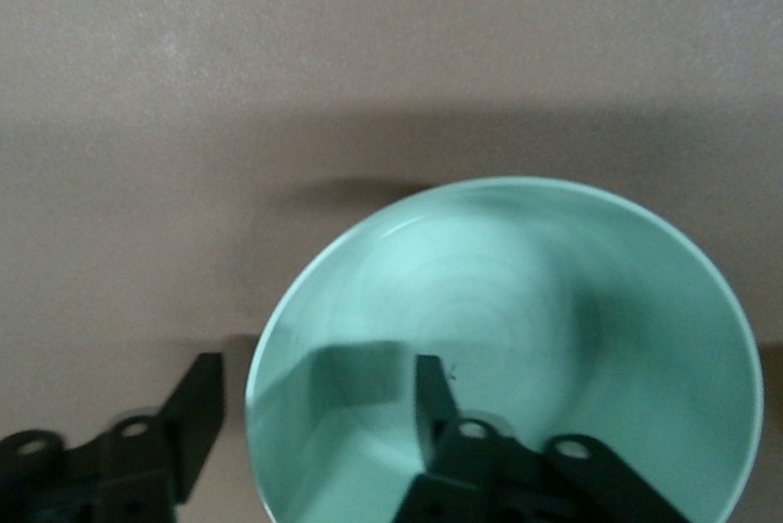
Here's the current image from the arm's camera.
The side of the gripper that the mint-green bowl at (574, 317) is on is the right.
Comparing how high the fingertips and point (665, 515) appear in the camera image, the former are higher.
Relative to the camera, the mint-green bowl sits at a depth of 164 millimeters.
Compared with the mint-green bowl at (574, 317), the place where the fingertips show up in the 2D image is lower.
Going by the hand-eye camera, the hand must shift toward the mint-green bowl up.
